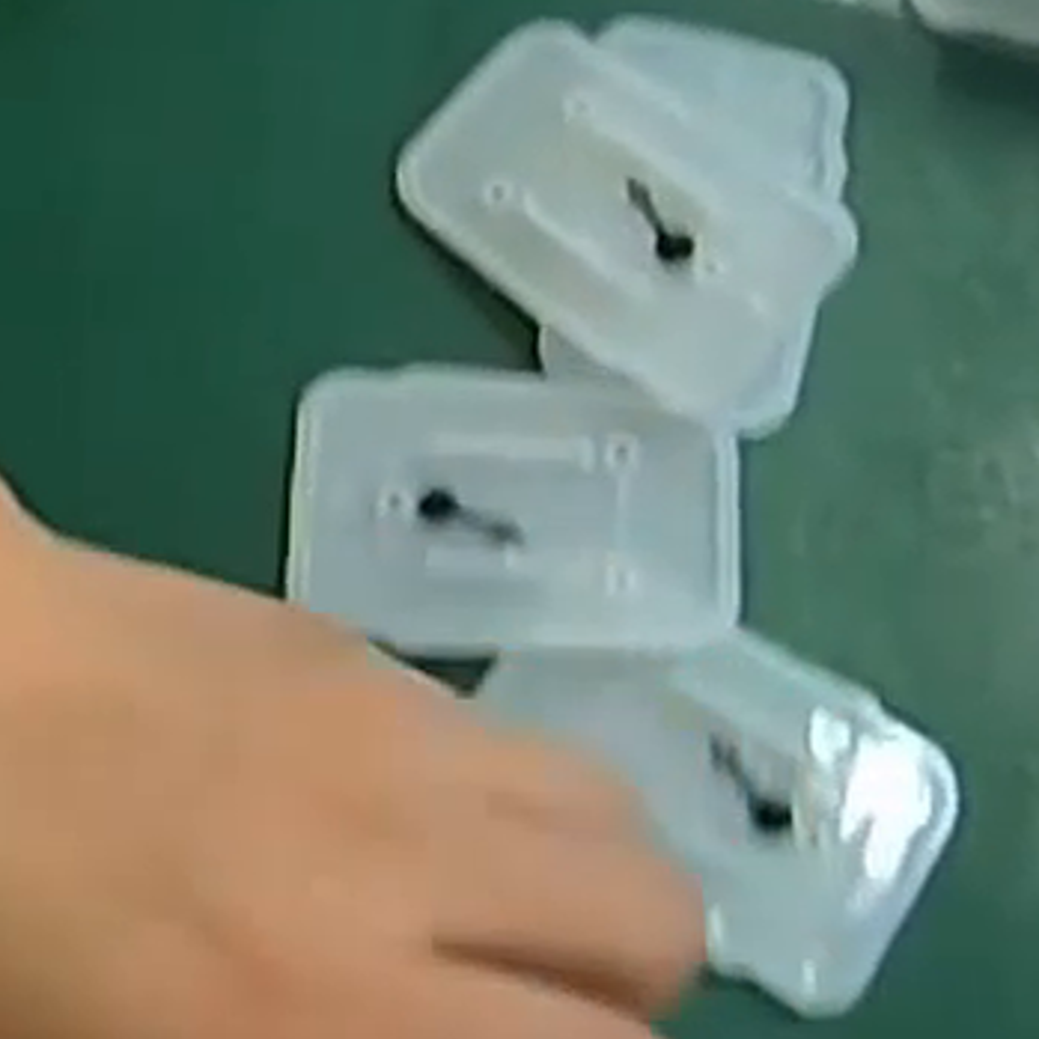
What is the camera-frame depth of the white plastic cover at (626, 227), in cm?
35.7
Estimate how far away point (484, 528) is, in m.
0.34
